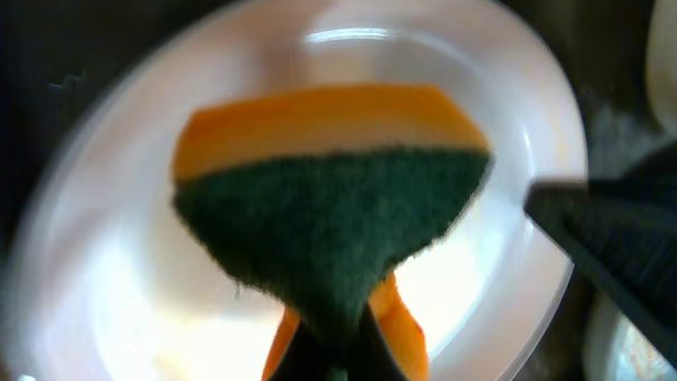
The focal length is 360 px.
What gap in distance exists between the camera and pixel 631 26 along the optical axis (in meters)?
0.150

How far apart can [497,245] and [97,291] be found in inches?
6.23

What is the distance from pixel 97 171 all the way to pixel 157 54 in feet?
0.116

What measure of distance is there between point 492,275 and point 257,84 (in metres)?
0.141

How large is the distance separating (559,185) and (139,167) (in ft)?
0.504

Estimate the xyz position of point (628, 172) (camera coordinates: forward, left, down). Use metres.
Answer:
(0.185, -0.153, -0.010)

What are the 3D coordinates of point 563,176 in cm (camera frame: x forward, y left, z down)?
(16.6, -10.6, -0.7)

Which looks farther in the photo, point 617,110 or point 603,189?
point 617,110

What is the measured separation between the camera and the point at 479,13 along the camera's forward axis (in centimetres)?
12.1

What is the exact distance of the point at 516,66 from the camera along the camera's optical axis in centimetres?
13.5

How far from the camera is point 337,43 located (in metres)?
0.108

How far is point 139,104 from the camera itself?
95 mm

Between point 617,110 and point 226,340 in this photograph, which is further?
point 617,110

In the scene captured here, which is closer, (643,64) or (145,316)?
(145,316)

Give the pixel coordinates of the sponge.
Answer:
[329, 202]

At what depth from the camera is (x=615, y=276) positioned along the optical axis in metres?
0.130

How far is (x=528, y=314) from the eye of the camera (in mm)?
197

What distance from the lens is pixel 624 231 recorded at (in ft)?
0.433
